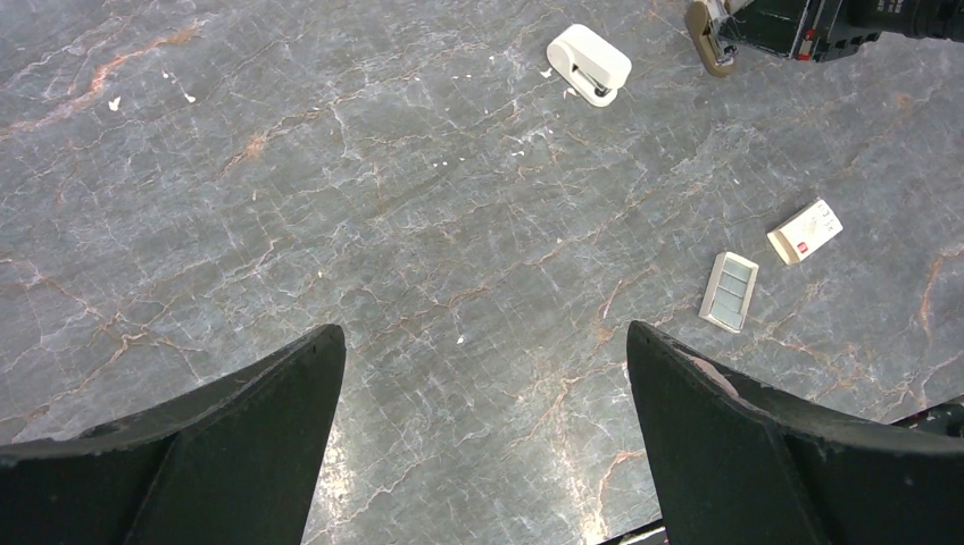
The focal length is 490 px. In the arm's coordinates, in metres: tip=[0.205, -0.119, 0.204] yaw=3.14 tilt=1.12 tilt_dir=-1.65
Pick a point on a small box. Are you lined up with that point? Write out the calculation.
Small box: at (812, 227)
Where the gripper would land, going straight down: (440, 366)
Gap right in the image ≈ 0.299 m
Gap up in the image ≈ 0.109 m
Image right, in the arm's axes = (cos(yaw), sin(yaw)) = (cos(3.14), sin(3.14)) = (-1.000, 0.002)
Image up, in the arm's axes = (-sin(yaw), cos(yaw)) = (-0.002, -1.000)
Move = gap right · image right + gap up · image up = 0.299 · (-1.000, 0.002) + 0.109 · (-0.002, -1.000) = (-0.299, -0.108) m
New position = tip + move = (0.205, -0.119) + (-0.299, -0.108) = (-0.094, -0.227) m
Distance to move = √((-0.299)² + (-0.108)²) = 0.318 m
Lined up (within 0.02 m)? 0.318 ≥ 0.02, so no
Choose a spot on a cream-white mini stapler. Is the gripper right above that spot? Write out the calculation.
Cream-white mini stapler: at (587, 61)
Where the gripper would land, going straight down: (440, 366)
Gap right in the image ≈ 0.106 m
Gap up in the image ≈ 0.227 m
Image right, in the arm's axes = (cos(yaw), sin(yaw)) = (cos(3.14), sin(3.14)) = (-1.000, 0.002)
Image up, in the arm's axes = (-sin(yaw), cos(yaw)) = (-0.002, -1.000)
Move = gap right · image right + gap up · image up = 0.106 · (-1.000, 0.002) + 0.227 · (-0.002, -1.000) = (-0.106, -0.227) m
New position = tip + move = (0.205, -0.119) + (-0.106, -0.227) = (0.099, -0.346) m
Distance to move = √((-0.106)² + (-0.227)²) = 0.251 m
Lined up (within 0.02 m)? 0.251 ≥ 0.02, so no
